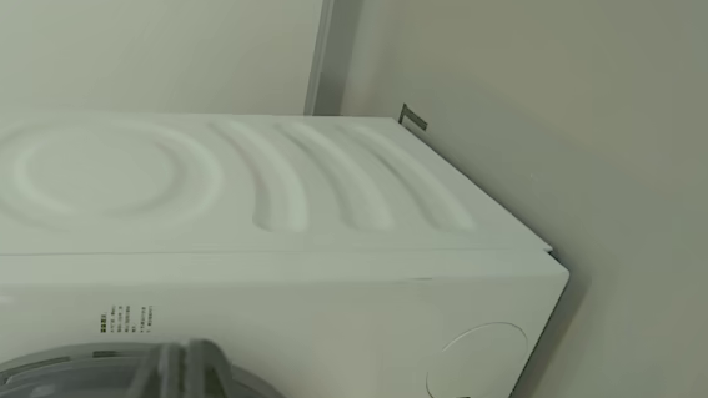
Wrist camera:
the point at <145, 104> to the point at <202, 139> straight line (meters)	0.431
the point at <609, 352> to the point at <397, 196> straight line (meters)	0.241
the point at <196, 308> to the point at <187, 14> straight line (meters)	0.695
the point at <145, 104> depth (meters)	1.058
